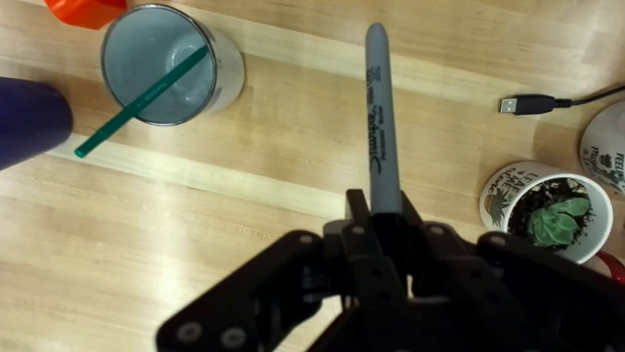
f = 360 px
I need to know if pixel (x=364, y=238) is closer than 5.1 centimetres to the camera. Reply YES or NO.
NO

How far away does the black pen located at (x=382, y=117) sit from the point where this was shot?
roughly 16.6 centimetres

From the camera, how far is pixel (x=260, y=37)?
roughly 30.8 centimetres

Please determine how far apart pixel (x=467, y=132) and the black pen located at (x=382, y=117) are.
roughly 18.9 centimetres

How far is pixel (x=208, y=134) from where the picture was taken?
roughly 33.3 centimetres

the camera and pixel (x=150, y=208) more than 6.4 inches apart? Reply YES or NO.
YES

